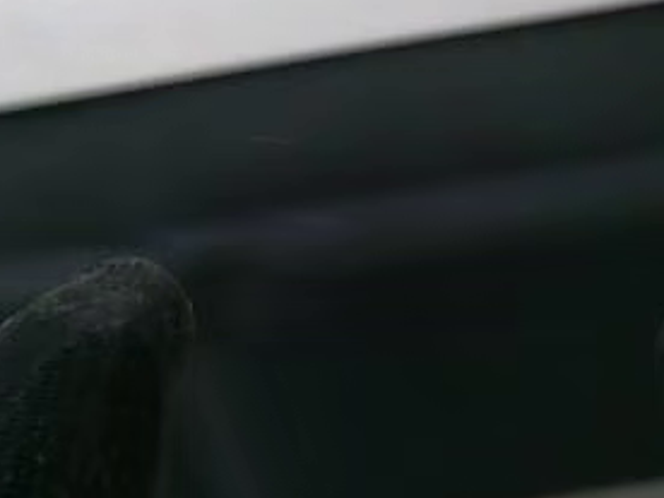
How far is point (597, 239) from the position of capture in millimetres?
212

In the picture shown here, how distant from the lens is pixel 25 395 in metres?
0.07

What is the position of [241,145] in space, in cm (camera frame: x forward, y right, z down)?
(23.1, -2.1, -2.4)

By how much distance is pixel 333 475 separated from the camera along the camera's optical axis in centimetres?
25.5

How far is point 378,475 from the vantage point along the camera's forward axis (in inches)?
10.06

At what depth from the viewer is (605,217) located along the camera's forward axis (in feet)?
0.69

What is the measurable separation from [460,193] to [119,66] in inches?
3.69

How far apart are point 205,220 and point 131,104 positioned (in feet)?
0.16

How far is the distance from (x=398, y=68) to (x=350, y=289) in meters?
0.06

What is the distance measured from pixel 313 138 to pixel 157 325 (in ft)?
0.47

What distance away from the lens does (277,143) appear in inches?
9.07

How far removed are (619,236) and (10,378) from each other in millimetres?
162

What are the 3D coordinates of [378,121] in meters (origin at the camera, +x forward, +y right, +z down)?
(0.230, 0.011, -0.030)

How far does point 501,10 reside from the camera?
246 mm

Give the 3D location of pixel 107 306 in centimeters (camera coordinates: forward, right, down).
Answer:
(8.7, -1.9, 0.5)

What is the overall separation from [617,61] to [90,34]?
129 millimetres

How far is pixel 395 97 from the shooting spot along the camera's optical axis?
236 mm

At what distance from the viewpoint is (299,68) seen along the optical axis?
250 mm
